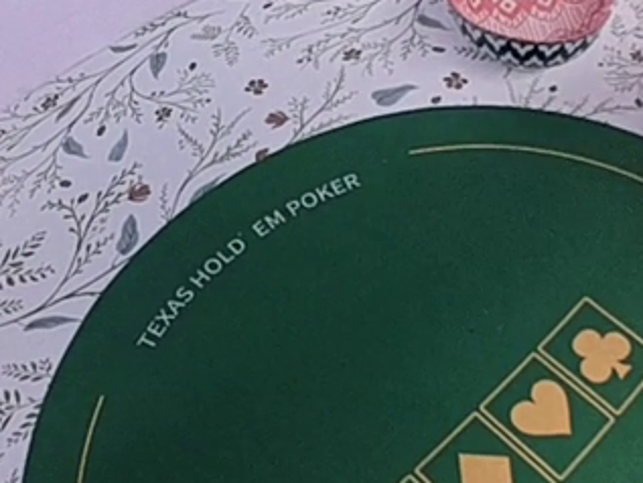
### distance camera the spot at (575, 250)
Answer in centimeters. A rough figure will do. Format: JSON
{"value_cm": 37}

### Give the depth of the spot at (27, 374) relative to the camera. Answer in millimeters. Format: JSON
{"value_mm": 378}

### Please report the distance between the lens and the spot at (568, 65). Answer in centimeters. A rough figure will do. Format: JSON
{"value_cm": 46}

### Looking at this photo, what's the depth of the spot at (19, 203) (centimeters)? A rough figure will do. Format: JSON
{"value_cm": 46}

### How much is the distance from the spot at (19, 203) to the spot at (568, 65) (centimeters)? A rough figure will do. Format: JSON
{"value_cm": 40}

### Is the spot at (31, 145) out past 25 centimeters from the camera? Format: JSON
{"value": true}

